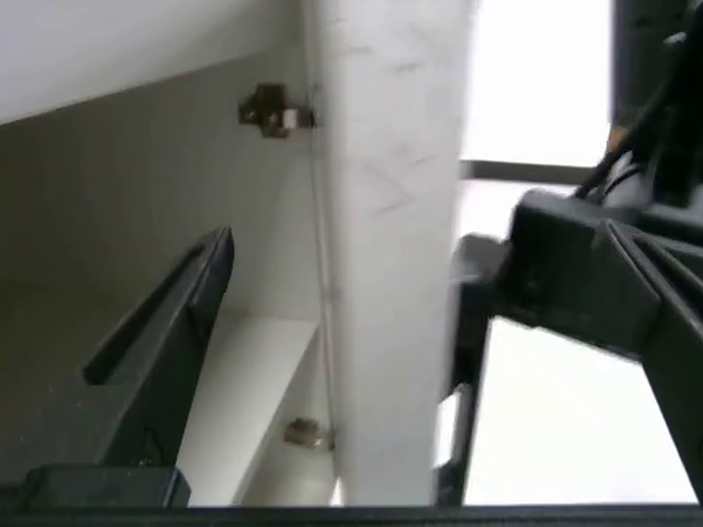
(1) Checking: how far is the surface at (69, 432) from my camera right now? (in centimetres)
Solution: 7.2 centimetres
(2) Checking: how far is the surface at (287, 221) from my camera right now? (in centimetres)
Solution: 45.2 centimetres
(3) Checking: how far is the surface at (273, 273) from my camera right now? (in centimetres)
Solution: 47.7 centimetres
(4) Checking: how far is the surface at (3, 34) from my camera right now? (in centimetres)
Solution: 14.9 centimetres
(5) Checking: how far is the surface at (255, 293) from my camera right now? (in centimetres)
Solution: 49.2 centimetres
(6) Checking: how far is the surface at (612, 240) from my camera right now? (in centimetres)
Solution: 11.6 centimetres
